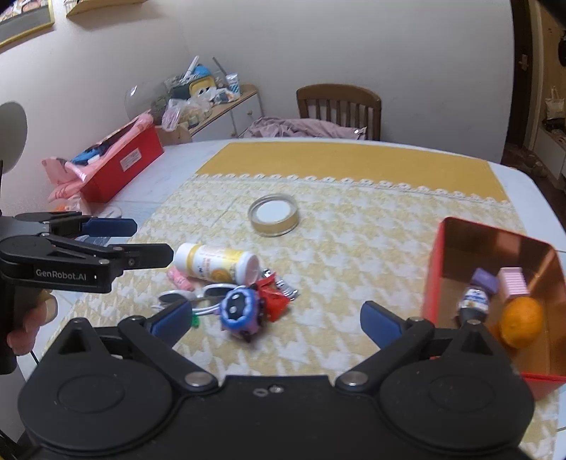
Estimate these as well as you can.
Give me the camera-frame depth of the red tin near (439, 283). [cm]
20.5 centimetres
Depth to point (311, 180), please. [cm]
47.7 centimetres
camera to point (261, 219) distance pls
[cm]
38.7 centimetres
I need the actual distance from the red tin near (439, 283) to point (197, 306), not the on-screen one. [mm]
274 millimetres
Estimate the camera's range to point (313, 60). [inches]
39.2 inches
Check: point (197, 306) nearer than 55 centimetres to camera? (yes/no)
yes
